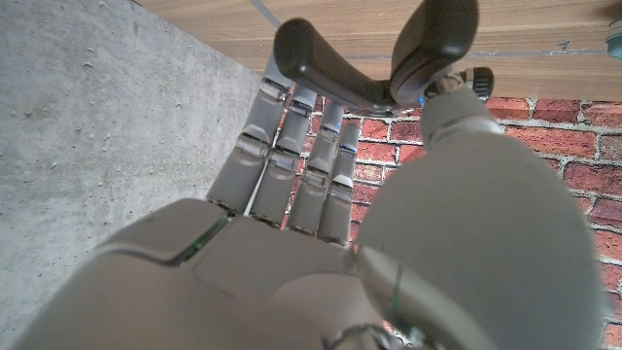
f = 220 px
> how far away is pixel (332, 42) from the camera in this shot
394 mm
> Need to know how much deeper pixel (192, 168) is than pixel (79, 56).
207 mm
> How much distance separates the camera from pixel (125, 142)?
385 mm
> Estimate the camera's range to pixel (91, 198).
355 mm
